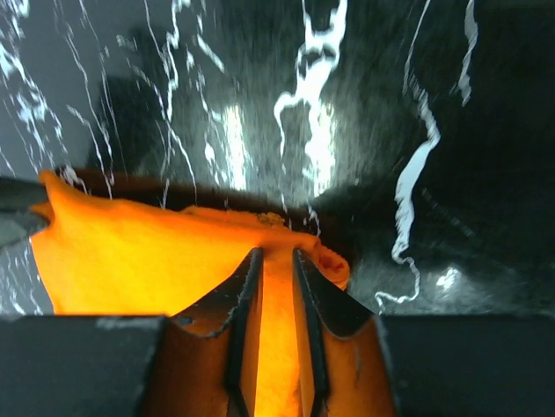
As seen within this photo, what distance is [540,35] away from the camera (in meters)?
0.09

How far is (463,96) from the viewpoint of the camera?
0.10 meters

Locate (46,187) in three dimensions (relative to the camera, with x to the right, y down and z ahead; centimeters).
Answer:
(-15.7, -1.4, 23.3)

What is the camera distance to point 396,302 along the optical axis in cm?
14.5

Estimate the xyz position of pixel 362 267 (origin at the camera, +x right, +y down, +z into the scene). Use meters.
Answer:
(0.037, 0.025, 0.147)

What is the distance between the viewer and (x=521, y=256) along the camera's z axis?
114 mm

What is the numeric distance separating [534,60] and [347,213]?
7.7 centimetres

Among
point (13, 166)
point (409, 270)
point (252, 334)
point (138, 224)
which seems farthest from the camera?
point (13, 166)

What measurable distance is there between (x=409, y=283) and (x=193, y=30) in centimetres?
13.9

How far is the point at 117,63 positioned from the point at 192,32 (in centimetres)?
5.5

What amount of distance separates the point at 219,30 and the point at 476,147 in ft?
0.35

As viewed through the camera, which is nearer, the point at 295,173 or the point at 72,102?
the point at 295,173

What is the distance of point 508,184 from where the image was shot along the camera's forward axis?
0.354 ft

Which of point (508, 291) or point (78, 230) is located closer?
point (508, 291)

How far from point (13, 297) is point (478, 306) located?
49.9 centimetres

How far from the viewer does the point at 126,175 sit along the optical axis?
8.18 inches

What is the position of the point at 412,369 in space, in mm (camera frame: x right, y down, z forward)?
(12, 15, 31)

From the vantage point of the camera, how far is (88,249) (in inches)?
8.23

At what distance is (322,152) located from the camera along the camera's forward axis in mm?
137

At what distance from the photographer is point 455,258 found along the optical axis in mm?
126

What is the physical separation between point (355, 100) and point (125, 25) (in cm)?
11.9

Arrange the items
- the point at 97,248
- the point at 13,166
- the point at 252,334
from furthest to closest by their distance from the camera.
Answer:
the point at 13,166, the point at 97,248, the point at 252,334

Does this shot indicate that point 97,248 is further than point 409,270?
Yes
